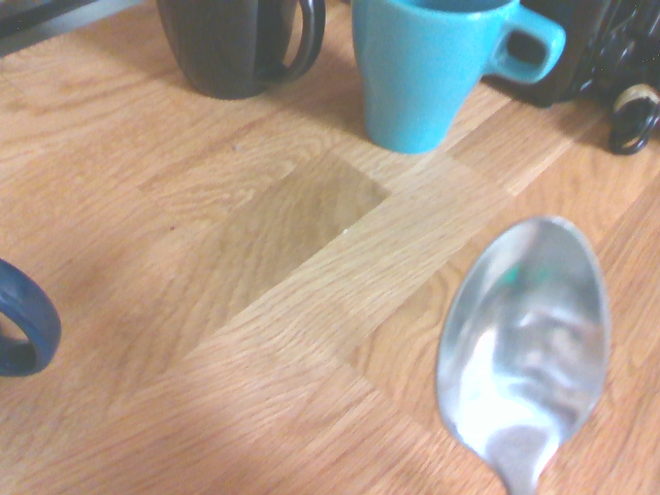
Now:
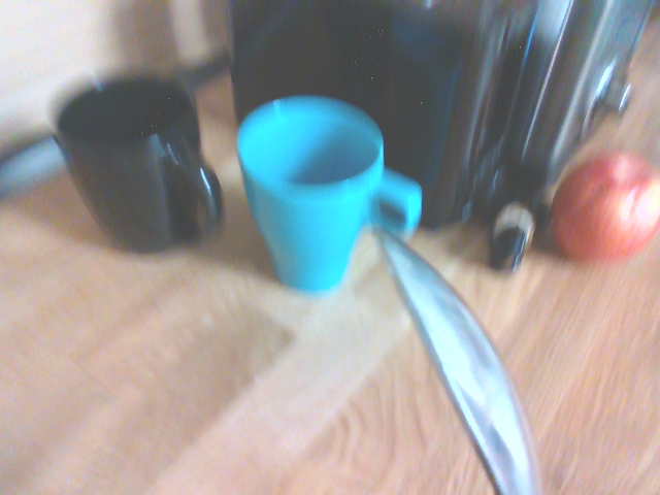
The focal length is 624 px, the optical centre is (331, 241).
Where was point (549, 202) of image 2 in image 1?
out of view
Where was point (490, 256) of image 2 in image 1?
[609, 134]
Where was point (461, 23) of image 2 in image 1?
out of view
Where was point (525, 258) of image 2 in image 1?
[649, 141]
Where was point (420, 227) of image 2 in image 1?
[527, 102]
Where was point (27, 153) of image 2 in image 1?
out of view
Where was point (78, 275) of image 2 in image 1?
[147, 109]
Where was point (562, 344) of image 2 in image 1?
out of view
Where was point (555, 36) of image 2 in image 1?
out of view
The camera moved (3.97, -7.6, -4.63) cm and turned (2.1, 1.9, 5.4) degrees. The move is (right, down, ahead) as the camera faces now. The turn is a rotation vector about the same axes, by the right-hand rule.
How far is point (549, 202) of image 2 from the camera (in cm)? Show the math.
In image 1: out of view, so can't triangulate
Depth ≈ 47.0 cm
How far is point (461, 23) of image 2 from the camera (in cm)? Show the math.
In image 1: out of view, so can't triangulate
Depth ≈ 34.7 cm
